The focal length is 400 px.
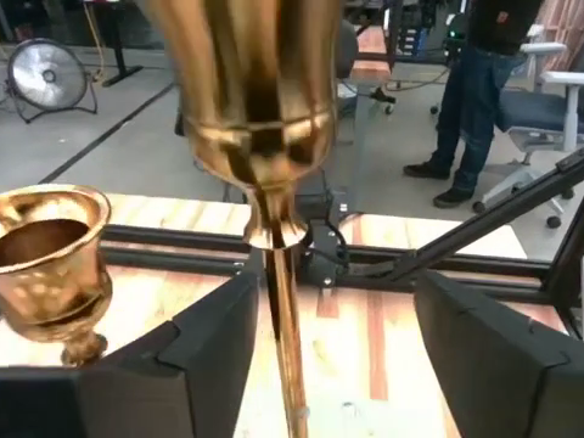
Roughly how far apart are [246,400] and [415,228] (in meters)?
0.399

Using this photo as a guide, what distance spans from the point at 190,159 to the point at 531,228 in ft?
7.086

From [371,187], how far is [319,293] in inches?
75.03

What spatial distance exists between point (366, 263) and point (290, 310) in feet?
1.639

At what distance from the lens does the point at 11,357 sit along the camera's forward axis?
0.481 m

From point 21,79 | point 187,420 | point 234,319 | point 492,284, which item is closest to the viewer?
point 187,420

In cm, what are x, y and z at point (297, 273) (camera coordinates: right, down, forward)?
(0.8, 7.4, 54.0)

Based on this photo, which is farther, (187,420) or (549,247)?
(549,247)

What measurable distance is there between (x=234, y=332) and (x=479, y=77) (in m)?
2.166

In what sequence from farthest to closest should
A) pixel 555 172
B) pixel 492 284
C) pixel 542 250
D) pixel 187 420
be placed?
pixel 542 250 → pixel 492 284 → pixel 555 172 → pixel 187 420

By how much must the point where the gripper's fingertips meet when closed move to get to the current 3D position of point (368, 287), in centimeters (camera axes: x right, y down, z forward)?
(9.4, 7.7, 44.4)

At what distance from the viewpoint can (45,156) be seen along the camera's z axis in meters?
2.846

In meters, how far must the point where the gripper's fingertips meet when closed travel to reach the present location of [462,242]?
0.428

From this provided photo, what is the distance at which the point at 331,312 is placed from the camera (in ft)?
1.765

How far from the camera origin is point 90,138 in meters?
3.108

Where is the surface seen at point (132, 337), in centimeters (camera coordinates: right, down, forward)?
(-20.3, 15.0, 50.1)

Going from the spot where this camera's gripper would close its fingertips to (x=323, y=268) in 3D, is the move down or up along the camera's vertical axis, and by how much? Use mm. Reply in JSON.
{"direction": "down", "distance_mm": 47}

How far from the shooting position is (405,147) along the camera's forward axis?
2.877 metres

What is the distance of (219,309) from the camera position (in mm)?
80

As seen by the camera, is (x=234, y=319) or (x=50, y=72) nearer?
(x=234, y=319)

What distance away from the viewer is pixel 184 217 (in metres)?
0.702

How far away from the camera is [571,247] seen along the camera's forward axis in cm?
48.3

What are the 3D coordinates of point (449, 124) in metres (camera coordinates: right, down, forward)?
(0.927, -0.554, 2.287)

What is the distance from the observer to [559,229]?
2028 millimetres

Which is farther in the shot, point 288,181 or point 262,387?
point 262,387

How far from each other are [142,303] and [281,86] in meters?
0.534

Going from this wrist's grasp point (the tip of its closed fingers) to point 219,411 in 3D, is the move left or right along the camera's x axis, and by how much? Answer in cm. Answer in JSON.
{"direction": "left", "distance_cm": 2.7}
